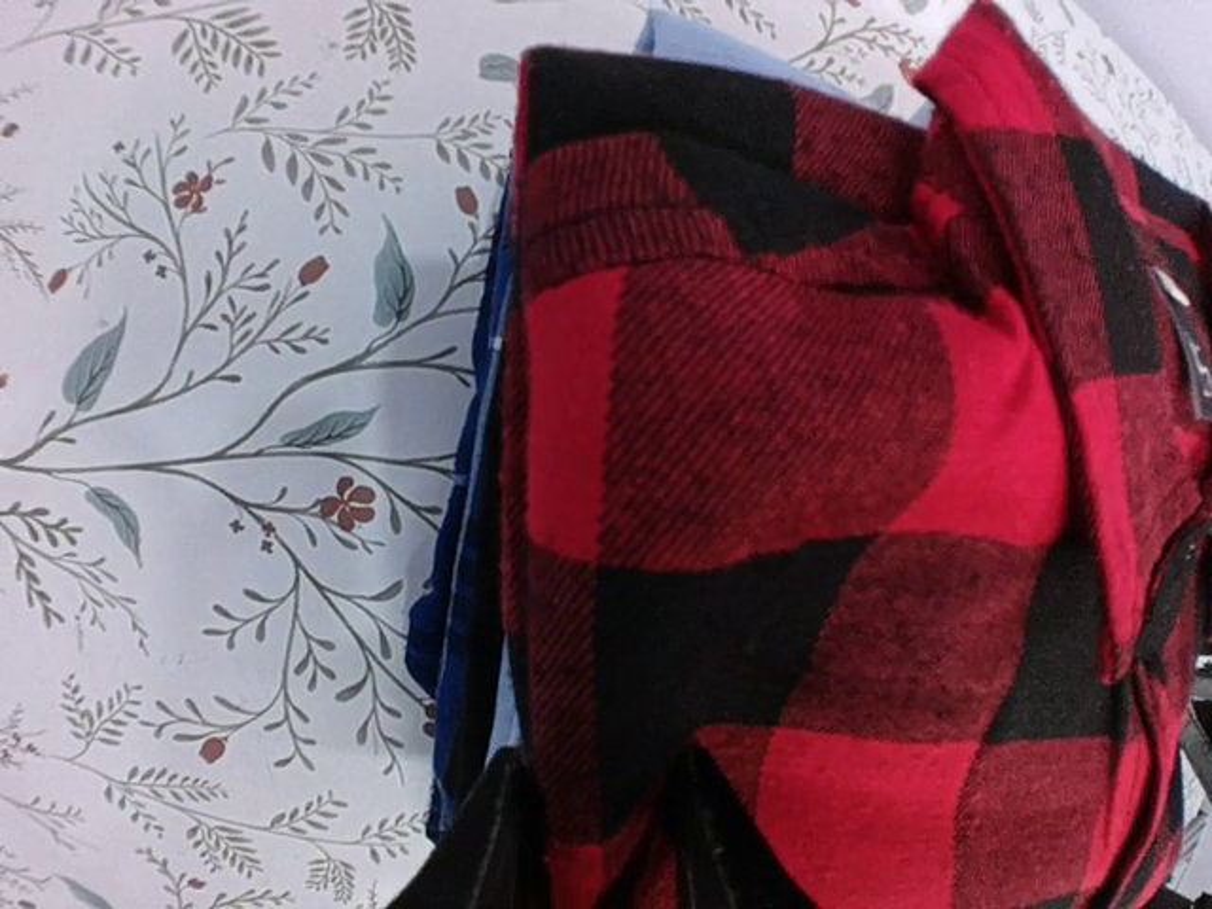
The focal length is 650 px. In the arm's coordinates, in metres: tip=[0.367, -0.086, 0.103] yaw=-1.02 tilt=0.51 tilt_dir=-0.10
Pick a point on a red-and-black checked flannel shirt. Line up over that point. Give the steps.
Red-and-black checked flannel shirt: pixel (856, 440)
Going straight down, the gripper lands at: (602, 772)
Gap right in the picture ≈ 0.031 m
Gap up in the picture ≈ 0.053 m
Picture right, in the arm's axes = (cos(yaw), sin(yaw)) = (cos(-1.02), sin(-1.02)) = (0.523, -0.852)
Picture up, in the arm's axes = (-sin(yaw), cos(yaw)) = (0.852, 0.523)
Move = gap right × picture right + gap up × picture up = 0.031 × (0.523, -0.852) + 0.053 × (0.852, 0.523) = (0.061, 0.001) m
New position = tip + move = (0.367, -0.086) + (0.061, 0.001) = (0.428, -0.085) m
Distance to move = √(0.061² + 0.001²) = 0.061 m
Lined up before the move (within 0.02 m)? 0.061 ≥ 0.02, so no
